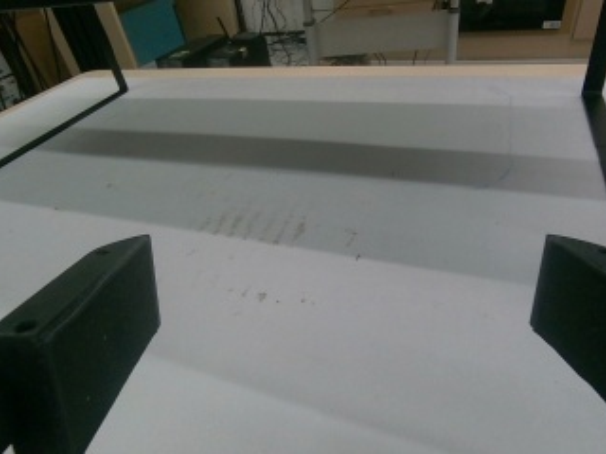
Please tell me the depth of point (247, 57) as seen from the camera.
The range from the camera to point (247, 57) is 174.6 cm.
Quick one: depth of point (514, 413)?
From where the picture was taken, point (514, 413) is about 12.7 cm away.
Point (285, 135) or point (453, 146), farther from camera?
Comparing how far point (285, 135) and point (453, 146) are from the camera, the farther is point (285, 135).
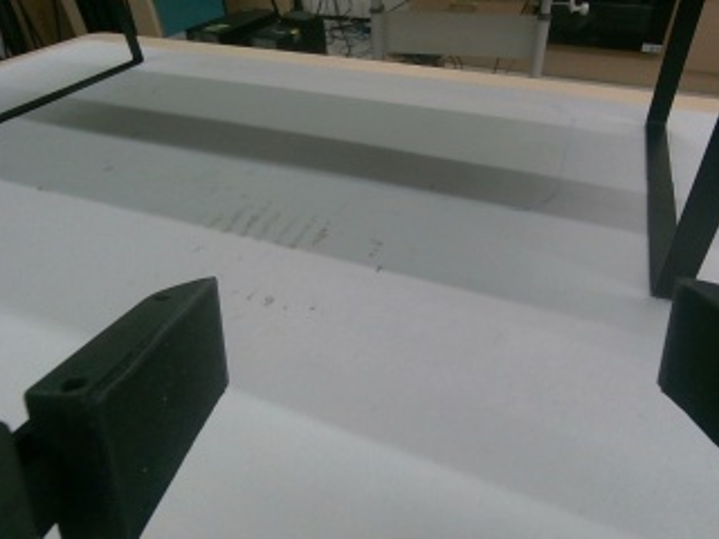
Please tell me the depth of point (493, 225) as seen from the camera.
The range from the camera to point (493, 225) is 23.2 cm.
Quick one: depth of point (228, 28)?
From where the picture was taken, point (228, 28) is about 163.1 cm away.
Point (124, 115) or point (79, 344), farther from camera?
Comparing how far point (124, 115) and point (79, 344) are from the camera, the farther is point (124, 115).
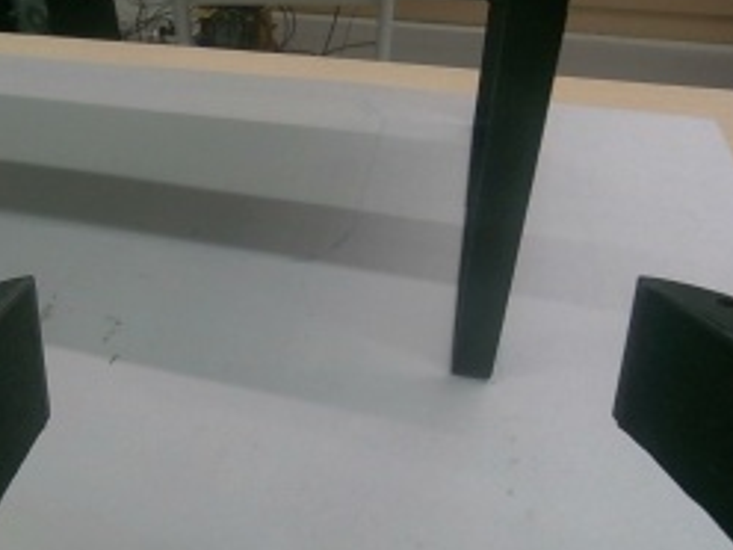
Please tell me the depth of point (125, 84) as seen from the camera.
The range from the camera to point (125, 84) is 37.8 cm.
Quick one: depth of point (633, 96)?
From where the picture was taken, point (633, 96) is about 41.0 cm away.
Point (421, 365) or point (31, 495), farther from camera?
Comparing how far point (421, 365) and point (31, 495) are from the camera, the farther is point (421, 365).
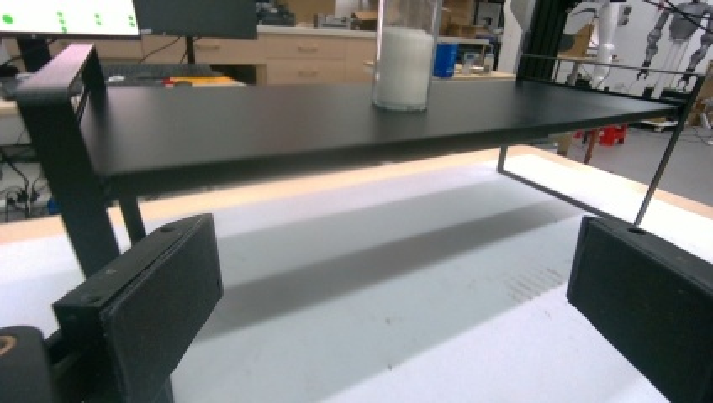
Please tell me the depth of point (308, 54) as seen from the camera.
The range from the camera to point (308, 54) is 240.8 cm.
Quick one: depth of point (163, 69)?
From where the picture was taken, point (163, 69) is about 148.3 cm away.
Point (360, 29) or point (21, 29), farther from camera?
Comparing how far point (360, 29) and point (21, 29) are from the camera, the farther is point (360, 29).
